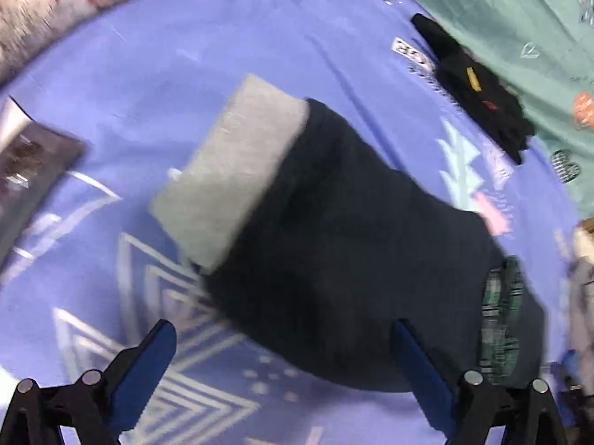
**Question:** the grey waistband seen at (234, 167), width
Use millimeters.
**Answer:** Approximately 36 millimeters.

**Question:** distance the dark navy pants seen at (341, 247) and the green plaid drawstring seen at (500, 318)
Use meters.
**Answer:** Approximately 0.184 meters.

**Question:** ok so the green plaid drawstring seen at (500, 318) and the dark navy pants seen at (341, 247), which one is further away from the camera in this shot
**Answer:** The green plaid drawstring.

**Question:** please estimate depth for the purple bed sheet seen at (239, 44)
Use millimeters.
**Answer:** Approximately 192 millimeters.

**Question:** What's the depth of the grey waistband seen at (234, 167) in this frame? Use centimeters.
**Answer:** Approximately 11.3 centimeters.

